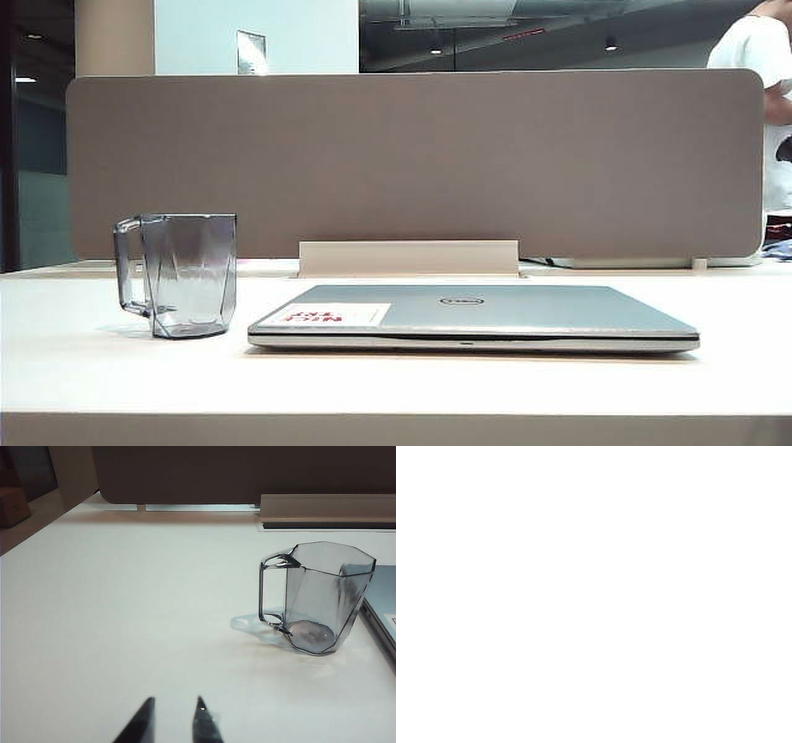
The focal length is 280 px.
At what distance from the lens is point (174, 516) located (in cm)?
72.9

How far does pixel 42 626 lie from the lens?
14.08 inches

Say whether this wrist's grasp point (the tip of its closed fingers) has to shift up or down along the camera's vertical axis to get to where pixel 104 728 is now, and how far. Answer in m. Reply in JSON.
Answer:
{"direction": "down", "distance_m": 0.075}

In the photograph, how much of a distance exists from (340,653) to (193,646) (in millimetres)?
161

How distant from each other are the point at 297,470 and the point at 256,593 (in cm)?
41.4

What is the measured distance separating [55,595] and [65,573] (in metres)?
0.071

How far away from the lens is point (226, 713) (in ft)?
0.813

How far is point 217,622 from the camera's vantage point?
356 millimetres

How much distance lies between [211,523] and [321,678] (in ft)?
1.616

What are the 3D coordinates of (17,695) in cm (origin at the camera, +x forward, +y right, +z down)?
(26.9, -17.8, 9.6)

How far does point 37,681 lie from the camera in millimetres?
283

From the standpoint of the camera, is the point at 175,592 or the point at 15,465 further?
the point at 15,465

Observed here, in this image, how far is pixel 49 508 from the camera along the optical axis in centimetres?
280.1

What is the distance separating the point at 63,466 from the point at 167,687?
202.4 centimetres

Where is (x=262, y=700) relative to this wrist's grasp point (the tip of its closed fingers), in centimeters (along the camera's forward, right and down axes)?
(16.4, 6.3, 5.9)

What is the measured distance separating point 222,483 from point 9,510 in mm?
2415

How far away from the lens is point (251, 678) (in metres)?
0.281

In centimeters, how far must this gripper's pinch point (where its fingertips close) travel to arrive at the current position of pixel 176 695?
18.0

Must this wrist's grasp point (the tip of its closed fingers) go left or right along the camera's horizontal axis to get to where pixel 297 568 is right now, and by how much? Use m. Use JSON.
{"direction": "right", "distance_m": 0.097}

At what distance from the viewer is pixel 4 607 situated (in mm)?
395

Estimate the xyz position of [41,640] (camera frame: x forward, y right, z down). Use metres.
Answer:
(0.335, -0.191, 0.054)

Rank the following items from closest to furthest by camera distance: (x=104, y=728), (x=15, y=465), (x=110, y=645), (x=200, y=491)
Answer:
(x=104, y=728) → (x=110, y=645) → (x=200, y=491) → (x=15, y=465)

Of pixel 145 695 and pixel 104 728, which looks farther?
pixel 145 695

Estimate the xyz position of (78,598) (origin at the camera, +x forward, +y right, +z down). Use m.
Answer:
(0.408, -0.181, 0.006)

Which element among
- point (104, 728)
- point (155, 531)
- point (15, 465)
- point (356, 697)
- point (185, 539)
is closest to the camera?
point (104, 728)

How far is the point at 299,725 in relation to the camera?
0.237 metres

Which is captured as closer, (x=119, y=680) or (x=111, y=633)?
(x=119, y=680)
